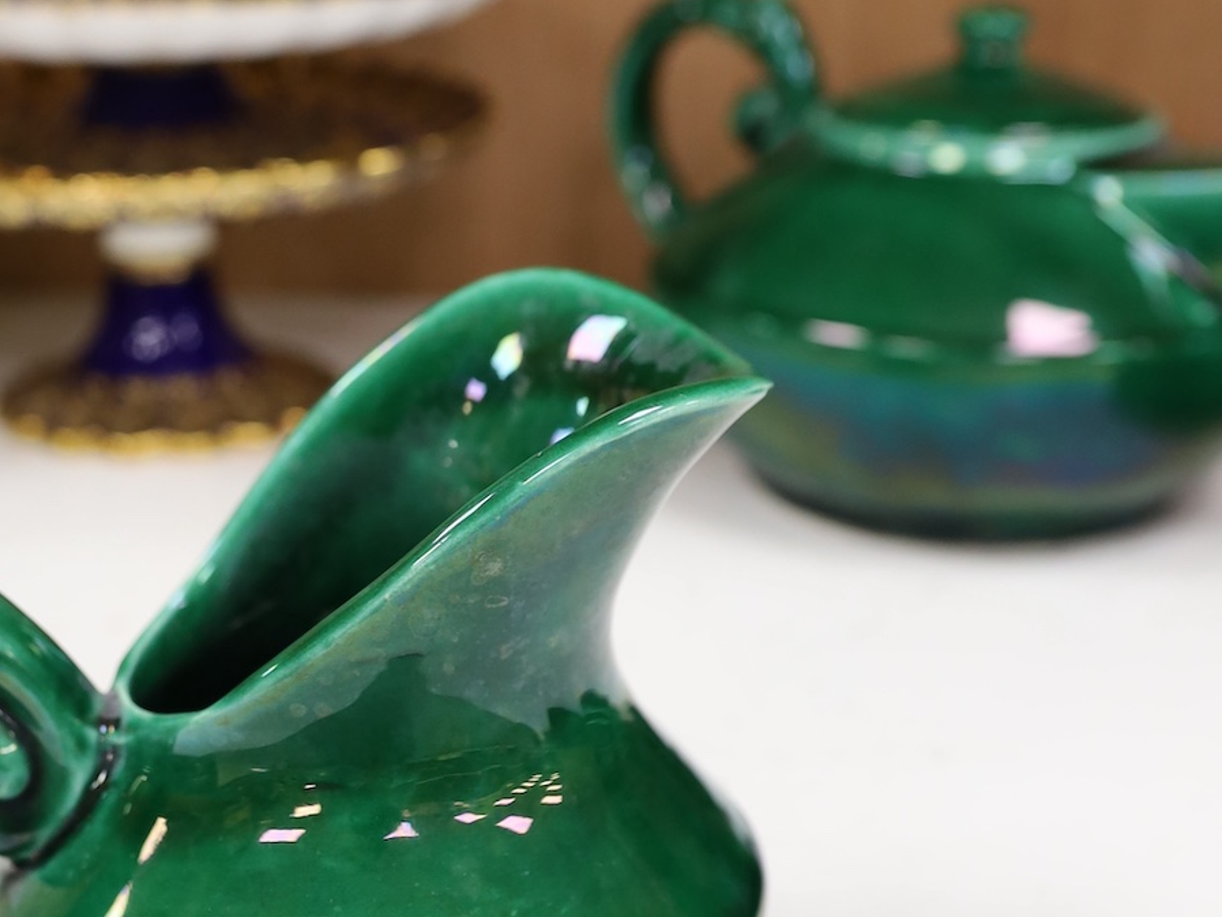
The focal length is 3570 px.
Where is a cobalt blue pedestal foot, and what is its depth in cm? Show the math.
Position in the image: (162, 374)
Edge pixels: (8, 386), (319, 368)
Apparent span = sqrt((319 - 8)^2 + (386 - 368)^2) = 312 px
Real span ≈ 9.9 cm
Depth = focal length * real span / apparent span = 3570 * 9.9 / 312 = 113.3 cm
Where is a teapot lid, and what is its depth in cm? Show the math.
Position in the image: (984, 113)
Edge pixels: (801, 119), (1158, 116)
Apparent span = sqrt((1158 - 801)^2 + (119 - 116)^2) = 357 px
Real span ≈ 10.1 cm
Depth = focal length * real span / apparent span = 3570 * 10.1 / 357 = 101.0 cm
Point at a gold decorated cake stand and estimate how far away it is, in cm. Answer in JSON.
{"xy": [157, 120], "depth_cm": 112.8}
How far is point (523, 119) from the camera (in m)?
1.227
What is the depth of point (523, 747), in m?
0.728
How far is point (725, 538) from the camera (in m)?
1.034
